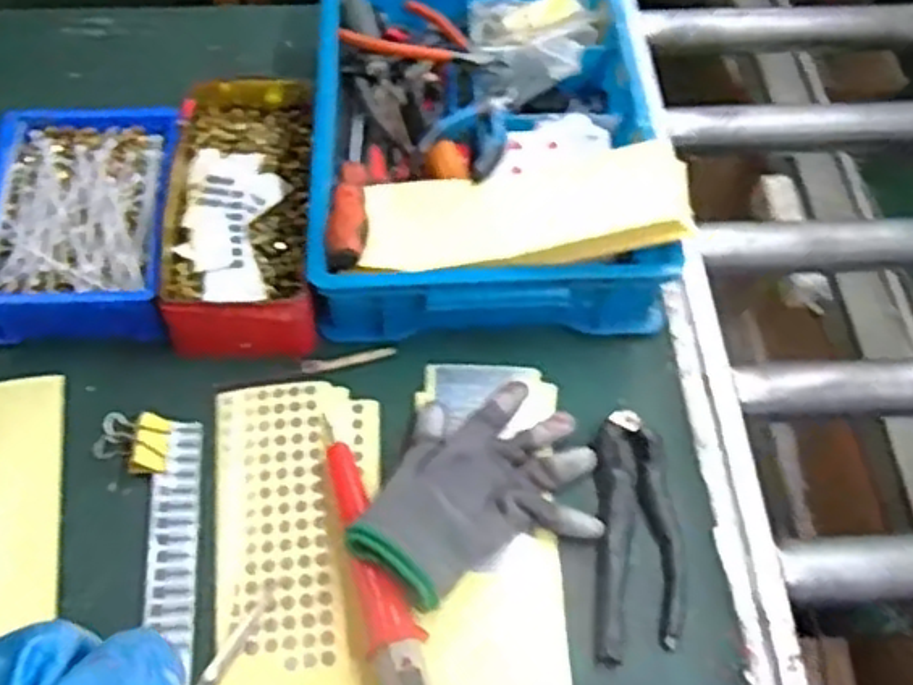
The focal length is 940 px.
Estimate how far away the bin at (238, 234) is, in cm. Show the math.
Edge pixels: (242, 78), (242, 358)
Physical size across the view: about 23.3 cm
Size in the image = 358 - 78 = 280 px
Depth = focal length * physical size / size in the image = 940 * 23.3 / 280 = 78.2 cm
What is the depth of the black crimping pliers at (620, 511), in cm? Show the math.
Edge pixels: (618, 409), (618, 665)
Physical size across the view: about 17.8 cm
Size in the image = 665 - 409 = 256 px
Depth = focal length * physical size / size in the image = 940 * 17.8 / 256 = 65.4 cm
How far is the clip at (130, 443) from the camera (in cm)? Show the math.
Edge pixels: (93, 447), (170, 447)
Physical size across the view: about 5.5 cm
Size in the image = 170 - 93 = 77 px
Depth = focal length * physical size / size in the image = 940 * 5.5 / 77 = 67.1 cm
